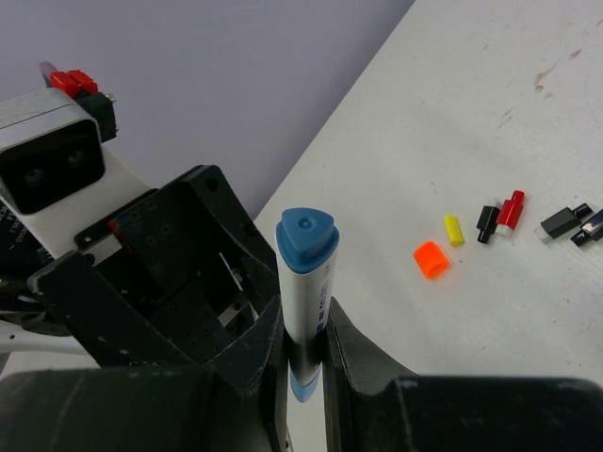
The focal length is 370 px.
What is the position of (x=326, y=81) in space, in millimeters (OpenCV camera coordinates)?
(30, -259, 637)

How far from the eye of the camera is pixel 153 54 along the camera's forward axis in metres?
0.54

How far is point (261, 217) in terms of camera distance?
2.317ft

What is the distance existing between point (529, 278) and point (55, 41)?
0.63m

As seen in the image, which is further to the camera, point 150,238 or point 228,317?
point 228,317

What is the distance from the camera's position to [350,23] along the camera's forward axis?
23.26 inches

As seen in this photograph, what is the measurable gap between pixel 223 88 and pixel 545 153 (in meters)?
0.47

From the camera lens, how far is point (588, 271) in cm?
26.6

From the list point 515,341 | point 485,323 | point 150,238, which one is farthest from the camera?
point 485,323

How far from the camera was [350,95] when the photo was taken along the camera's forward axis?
0.61 m

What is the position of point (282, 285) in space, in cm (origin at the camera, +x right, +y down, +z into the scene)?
(-0.7, 1.3, 9.0)

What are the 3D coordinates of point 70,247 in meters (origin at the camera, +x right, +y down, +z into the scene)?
(-0.113, 0.007, 0.174)

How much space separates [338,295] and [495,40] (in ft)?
1.13

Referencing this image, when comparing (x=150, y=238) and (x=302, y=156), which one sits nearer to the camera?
(x=150, y=238)

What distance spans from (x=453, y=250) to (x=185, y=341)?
0.27 meters

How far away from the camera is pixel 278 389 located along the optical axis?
8.4 centimetres

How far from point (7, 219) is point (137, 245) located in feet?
0.27

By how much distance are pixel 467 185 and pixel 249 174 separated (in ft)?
1.43

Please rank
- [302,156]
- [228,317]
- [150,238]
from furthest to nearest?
[302,156] → [228,317] → [150,238]

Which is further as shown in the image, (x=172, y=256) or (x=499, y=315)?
(x=499, y=315)

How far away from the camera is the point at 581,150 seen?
29.9 centimetres

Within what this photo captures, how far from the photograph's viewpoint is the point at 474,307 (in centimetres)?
32.3

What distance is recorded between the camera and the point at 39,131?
14.2cm
